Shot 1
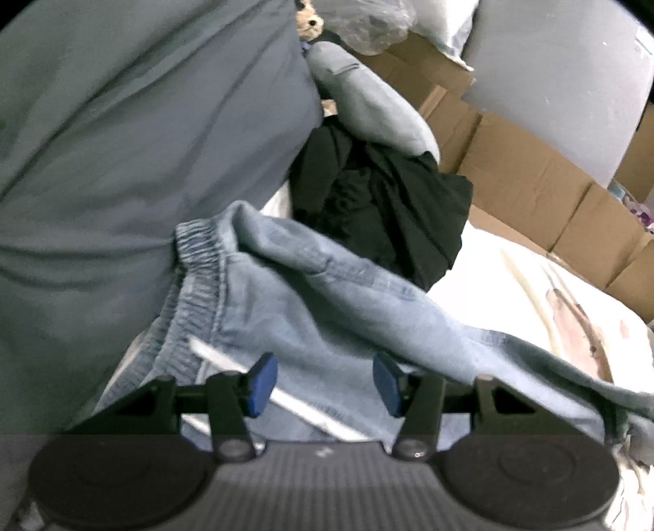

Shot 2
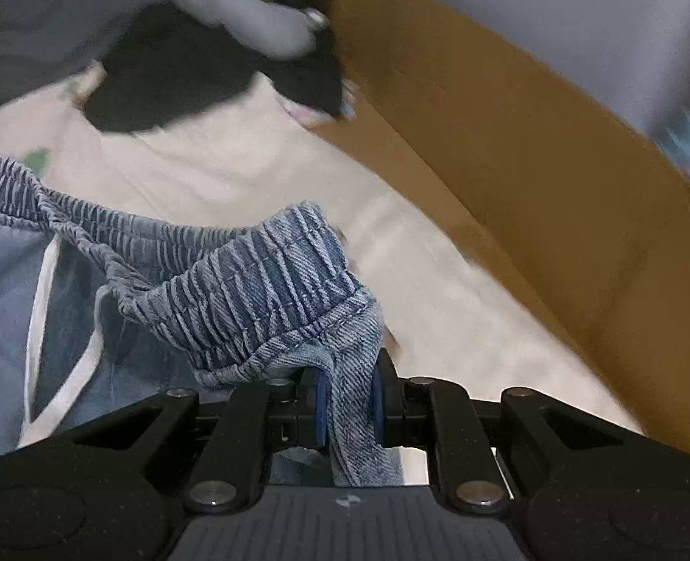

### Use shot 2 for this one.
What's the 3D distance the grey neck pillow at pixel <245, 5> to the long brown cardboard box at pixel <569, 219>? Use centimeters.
48.7 centimetres

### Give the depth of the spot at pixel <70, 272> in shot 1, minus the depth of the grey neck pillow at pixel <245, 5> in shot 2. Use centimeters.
-36.3 centimetres

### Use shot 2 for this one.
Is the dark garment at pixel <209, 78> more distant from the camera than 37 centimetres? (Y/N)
Y

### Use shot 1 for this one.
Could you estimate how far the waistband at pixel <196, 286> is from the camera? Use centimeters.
25.5 centimetres

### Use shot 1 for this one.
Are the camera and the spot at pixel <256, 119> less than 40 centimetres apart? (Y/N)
Y

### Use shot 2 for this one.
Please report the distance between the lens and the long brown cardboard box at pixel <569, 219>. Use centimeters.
40.2 centimetres

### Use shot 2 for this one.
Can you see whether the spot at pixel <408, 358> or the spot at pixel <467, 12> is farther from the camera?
the spot at pixel <467, 12>

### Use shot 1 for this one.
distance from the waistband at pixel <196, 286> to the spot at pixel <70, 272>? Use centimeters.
11.7 centimetres

